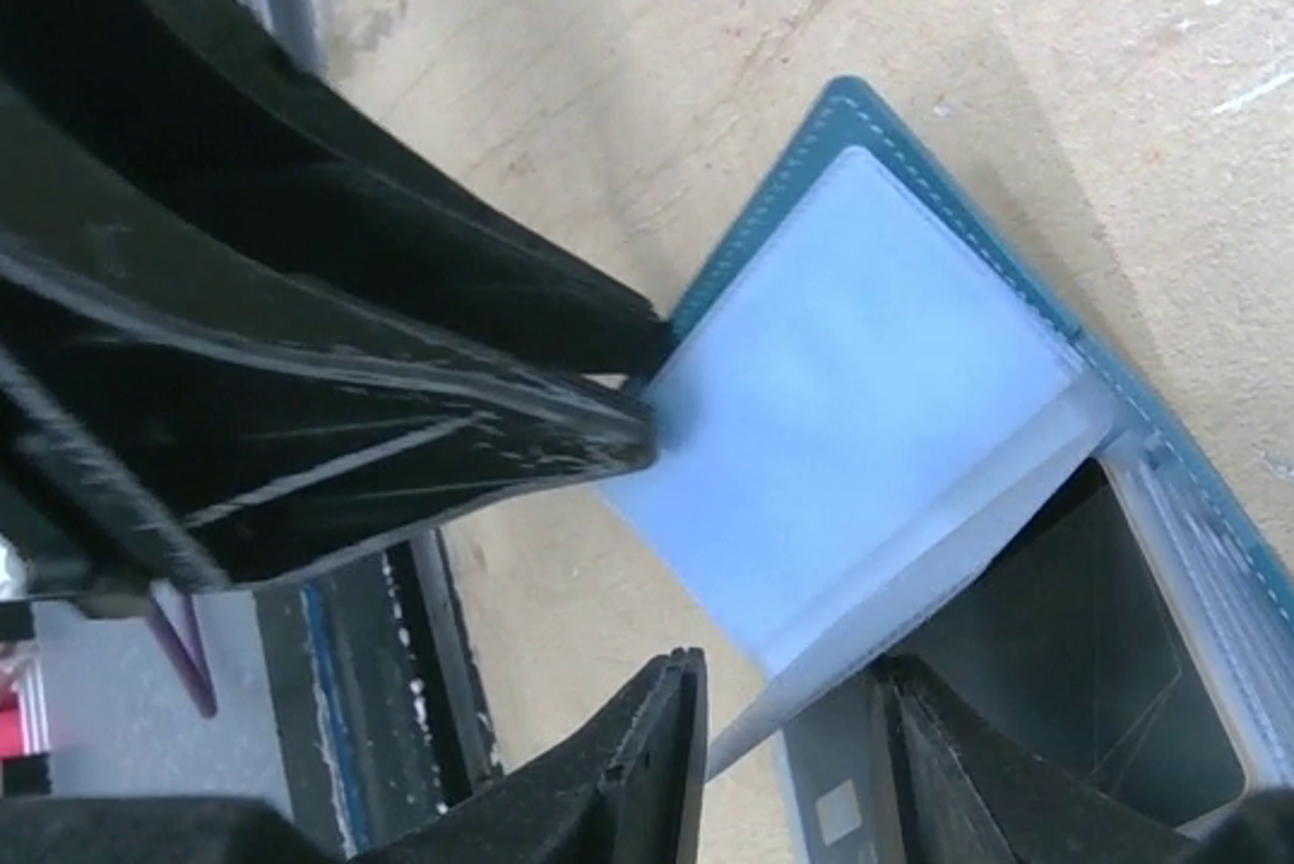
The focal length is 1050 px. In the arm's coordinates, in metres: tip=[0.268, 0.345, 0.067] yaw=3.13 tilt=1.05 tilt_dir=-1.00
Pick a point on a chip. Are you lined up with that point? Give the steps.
Chip: at (838, 809)
Going straight down, the gripper lands at: (999, 663)
Error right in the image ~ -0.029 m
Error up in the image ~ -0.028 m
Image right, in the arm's axes = (cos(yaw), sin(yaw)) = (cos(3.13), sin(3.13)) = (-1.000, 0.012)
Image up, in the arm's axes = (-sin(yaw), cos(yaw)) = (-0.012, -1.000)
Move = error right * image right + error up * image up = -0.029 * (-1.000, 0.012) + (-0.028) * (-0.012, -1.000) = (0.029, 0.028) m
Target = tip + move = (0.268, 0.345) + (0.029, 0.028) = (0.297, 0.373) m
Length of the move = sqrt(0.029**2 + 0.028**2) = 0.040 m
Lined up (within 0.02 m)? 0.040 >= 0.02, so no
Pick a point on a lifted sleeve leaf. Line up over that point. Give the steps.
Lifted sleeve leaf: at (970, 535)
Going straight down, the gripper lands at: (999, 663)
Error right in the image ~ 0.006 m (measured in the arm's xy plane; from this camera angle, the point appears left of the landing spot)
Error up in the image ~ 0.023 m
Image right, in the arm's axes = (cos(yaw), sin(yaw)) = (cos(3.13), sin(3.13)) = (-1.000, 0.012)
Image up, in the arm's axes = (-sin(yaw), cos(yaw)) = (-0.012, -1.000)
Move = error right * image right + error up * image up = 0.006 * (-1.000, 0.012) + 0.023 * (-0.012, -1.000) = (-0.006, -0.023) m
Target = tip + move = (0.268, 0.345) + (-0.006, -0.023) = (0.262, 0.322) m
Length of the move = sqrt((-0.006)**2 + (-0.023)**2) = 0.024 m
Lined up already (within 0.02 m)? 0.024 >= 0.02, so no
